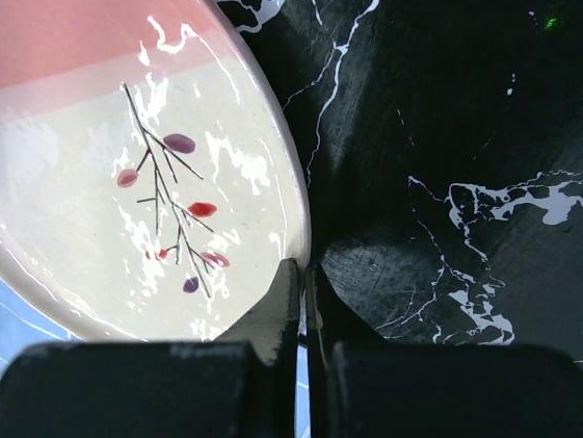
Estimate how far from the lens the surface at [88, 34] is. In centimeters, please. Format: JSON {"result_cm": 14.2}
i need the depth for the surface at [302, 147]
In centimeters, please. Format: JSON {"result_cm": 14.0}
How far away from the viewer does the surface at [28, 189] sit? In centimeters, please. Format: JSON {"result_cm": 19.6}
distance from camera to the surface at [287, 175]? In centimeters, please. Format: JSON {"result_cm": 13.6}
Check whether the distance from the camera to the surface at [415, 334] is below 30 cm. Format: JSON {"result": true}
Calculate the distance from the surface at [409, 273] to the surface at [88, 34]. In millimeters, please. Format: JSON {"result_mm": 142}
